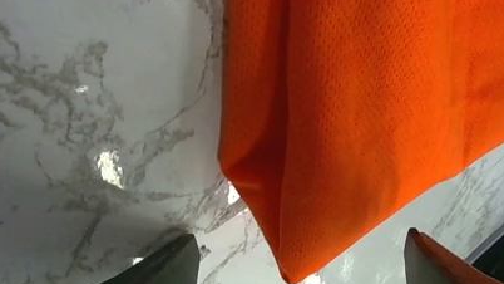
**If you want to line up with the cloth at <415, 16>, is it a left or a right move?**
Right

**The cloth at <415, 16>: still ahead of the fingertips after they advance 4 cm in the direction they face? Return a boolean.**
False

